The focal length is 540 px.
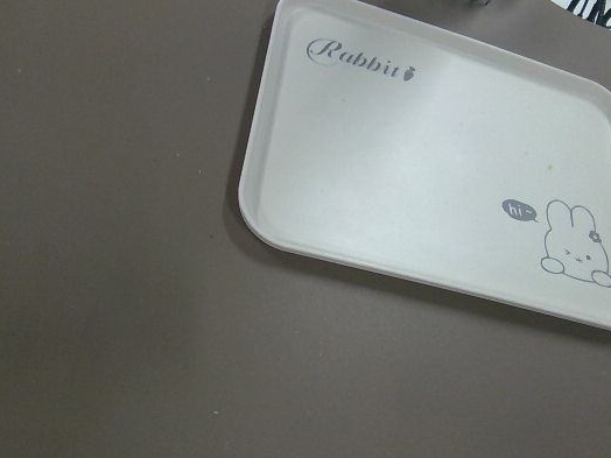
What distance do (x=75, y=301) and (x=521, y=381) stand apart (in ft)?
0.886

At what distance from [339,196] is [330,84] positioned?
0.304 ft

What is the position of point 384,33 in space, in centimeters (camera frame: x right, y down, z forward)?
(6.2, -15.6, 43.6)

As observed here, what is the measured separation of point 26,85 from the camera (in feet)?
1.074

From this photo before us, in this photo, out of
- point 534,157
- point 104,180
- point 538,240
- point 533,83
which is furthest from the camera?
point 533,83

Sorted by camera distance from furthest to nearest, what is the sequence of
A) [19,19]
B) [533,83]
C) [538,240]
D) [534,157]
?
[533,83] > [534,157] > [538,240] > [19,19]

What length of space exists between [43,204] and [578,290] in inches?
13.90

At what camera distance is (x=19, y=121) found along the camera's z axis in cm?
31.6

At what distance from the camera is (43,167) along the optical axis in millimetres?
309

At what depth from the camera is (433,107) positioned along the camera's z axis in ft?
1.371

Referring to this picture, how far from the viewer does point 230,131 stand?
14.07 inches

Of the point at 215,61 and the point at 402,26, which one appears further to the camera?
the point at 402,26

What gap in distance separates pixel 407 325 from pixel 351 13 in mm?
250

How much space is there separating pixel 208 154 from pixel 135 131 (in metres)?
0.047

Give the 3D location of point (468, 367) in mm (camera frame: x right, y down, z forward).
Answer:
(99, 85, 335)

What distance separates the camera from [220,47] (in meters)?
0.385

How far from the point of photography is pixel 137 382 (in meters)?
0.276

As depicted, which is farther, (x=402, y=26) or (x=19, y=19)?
(x=402, y=26)

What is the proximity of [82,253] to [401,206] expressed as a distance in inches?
8.09

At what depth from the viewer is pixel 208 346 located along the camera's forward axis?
0.965ft

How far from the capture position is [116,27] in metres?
0.365

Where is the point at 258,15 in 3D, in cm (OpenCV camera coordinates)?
(-3.6, -16.0, 40.7)
